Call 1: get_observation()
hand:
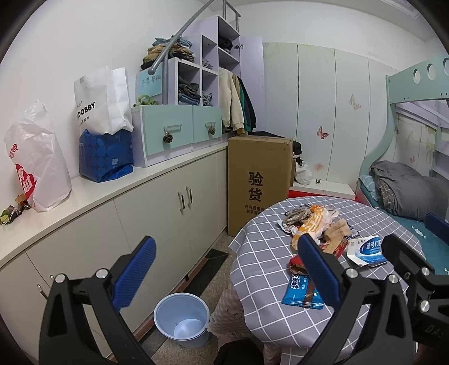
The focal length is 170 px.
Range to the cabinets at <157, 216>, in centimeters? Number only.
72

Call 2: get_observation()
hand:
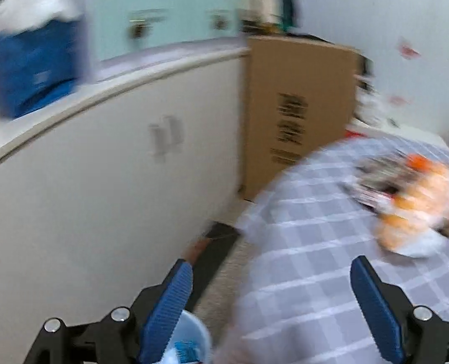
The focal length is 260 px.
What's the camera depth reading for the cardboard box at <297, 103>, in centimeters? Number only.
99

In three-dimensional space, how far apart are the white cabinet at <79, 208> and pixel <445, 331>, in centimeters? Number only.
63

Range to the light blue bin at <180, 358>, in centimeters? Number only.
67

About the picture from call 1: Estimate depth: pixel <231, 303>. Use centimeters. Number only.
35

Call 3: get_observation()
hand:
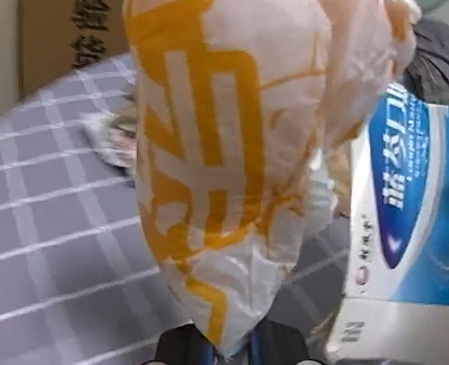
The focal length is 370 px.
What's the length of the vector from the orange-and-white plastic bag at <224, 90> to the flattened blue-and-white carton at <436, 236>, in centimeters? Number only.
12

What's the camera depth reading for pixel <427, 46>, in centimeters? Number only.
125

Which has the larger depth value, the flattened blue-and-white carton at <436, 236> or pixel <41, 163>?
pixel <41, 163>

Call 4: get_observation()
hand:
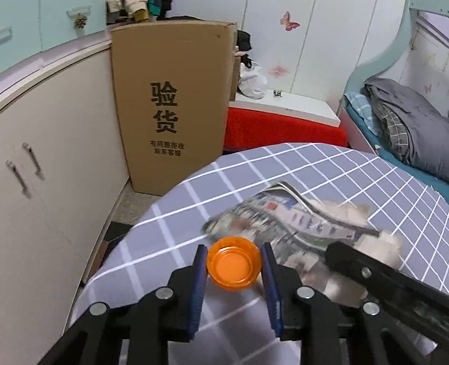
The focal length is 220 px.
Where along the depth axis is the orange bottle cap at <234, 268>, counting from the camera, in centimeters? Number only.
11

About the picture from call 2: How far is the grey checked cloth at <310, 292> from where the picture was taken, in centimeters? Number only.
19

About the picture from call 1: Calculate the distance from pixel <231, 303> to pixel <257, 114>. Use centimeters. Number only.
167

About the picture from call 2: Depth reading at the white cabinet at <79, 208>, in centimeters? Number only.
53

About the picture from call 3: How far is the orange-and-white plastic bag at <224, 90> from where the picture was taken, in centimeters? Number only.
6

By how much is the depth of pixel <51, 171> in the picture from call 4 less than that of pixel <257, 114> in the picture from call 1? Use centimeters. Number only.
111

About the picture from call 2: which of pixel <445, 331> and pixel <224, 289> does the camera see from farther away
pixel <224, 289>

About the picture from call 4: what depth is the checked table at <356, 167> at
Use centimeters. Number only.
28

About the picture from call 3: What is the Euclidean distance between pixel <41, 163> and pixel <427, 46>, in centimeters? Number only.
148

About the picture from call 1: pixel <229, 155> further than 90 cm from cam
Yes

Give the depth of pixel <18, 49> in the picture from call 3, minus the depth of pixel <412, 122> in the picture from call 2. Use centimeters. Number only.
-39

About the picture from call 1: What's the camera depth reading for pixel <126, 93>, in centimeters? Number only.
58

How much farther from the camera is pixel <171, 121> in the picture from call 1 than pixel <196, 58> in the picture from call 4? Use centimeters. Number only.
16

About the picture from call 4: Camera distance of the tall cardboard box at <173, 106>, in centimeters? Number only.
80

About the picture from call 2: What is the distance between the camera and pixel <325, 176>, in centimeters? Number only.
32

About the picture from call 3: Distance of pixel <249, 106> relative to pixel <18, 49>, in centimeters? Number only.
113

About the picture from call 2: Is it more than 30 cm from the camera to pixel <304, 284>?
No

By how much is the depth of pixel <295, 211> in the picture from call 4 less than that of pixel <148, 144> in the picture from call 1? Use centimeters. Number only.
54

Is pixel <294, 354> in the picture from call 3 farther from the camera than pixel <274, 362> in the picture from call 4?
No

